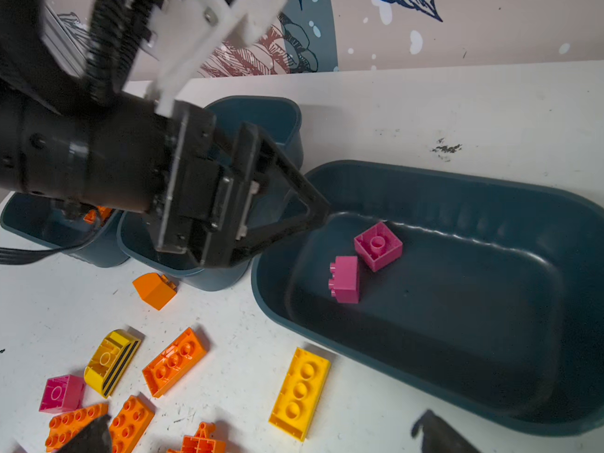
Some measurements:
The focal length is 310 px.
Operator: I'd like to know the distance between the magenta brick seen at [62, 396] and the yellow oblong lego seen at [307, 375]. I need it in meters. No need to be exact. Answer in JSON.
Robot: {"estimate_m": 0.26}
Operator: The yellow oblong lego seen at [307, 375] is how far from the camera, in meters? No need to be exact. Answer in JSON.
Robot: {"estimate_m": 0.27}
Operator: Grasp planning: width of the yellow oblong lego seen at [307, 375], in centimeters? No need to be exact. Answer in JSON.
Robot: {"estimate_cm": 3}
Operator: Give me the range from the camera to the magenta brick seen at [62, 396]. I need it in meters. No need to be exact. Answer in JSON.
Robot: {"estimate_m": 0.33}
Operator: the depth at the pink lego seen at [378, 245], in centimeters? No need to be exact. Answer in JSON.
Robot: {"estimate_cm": 30}
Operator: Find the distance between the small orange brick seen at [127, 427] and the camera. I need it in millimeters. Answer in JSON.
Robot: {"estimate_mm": 300}
